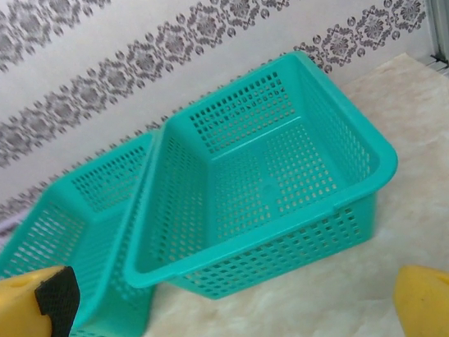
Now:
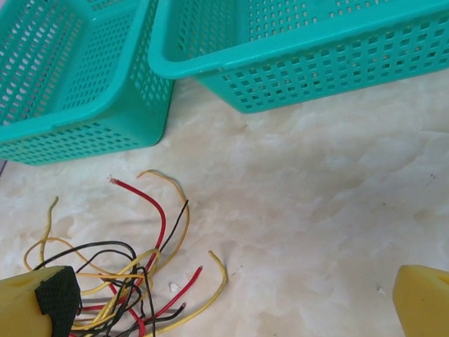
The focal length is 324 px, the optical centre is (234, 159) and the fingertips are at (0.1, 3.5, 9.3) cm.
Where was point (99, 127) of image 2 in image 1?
[84, 333]
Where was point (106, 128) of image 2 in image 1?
[90, 333]
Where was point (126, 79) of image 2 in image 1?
[107, 286]
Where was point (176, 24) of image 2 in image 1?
[148, 236]
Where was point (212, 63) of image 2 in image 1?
[169, 274]
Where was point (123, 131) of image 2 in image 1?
[107, 333]
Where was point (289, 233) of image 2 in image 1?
out of view
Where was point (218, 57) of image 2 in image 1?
[174, 268]
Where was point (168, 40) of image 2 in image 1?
[140, 253]
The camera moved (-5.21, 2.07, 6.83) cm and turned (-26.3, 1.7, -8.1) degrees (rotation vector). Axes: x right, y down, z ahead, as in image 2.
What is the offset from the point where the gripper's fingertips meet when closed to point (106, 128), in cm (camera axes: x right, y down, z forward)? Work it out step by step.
Same point in image 1: (90, 333)
Lens distortion: small, but the parallax is too slight for a reliable depth
Depth by eye ≈ 29.0 cm
Right of the camera = (x - centre x) * depth / focal length = (106 - 234) * 29.0 / 324 = -11.5 cm
Down from the camera = (y - centre y) * depth / focal length = (128 - 159) * 29.0 / 324 = -2.8 cm
Offset = (right, down, depth) - fingertips = (-11.5, -2.8, 29.0) - (0.1, 3.5, 9.3) = (-11.6, -6.3, 19.7) cm
Between the fingers? no
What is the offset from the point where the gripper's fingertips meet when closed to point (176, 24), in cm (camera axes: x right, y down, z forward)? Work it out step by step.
Same point in image 1: (148, 236)
Lens distortion: small
With the camera's turn undone = (148, 236) rotated by (26.3, -1.7, 8.1) degrees = (137, 71)
Shift in y = 71 - 24 = 47 px
Pixels from centre = 71 - 159 = -88 px
Depth = (focal length * move down - pixels from centre * move ahead) / shift = (324 * 2.07 - (-88) * 6.83) / 47 = (670.68 - (-601.04)) / 47 = 1271.72 / 47 = 27.1 cm
Right of the camera ≈ -4.8 cm
Down from the camera ≈ -11.4 cm
Offset = (right, down, depth) - fingertips = (-4.8, -11.4, 27.1) - (0.1, 3.5, 9.3) = (-4.9, -14.9, 17.8) cm
Between the fingers? no
